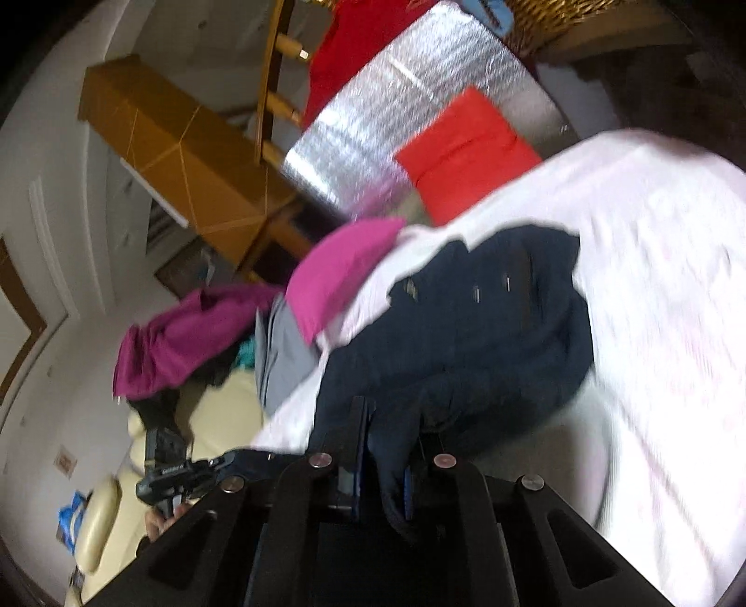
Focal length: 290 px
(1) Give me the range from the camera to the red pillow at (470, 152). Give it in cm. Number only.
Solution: 71.8
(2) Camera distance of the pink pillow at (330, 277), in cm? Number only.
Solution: 75.0
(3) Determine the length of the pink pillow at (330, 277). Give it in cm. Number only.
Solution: 36.2
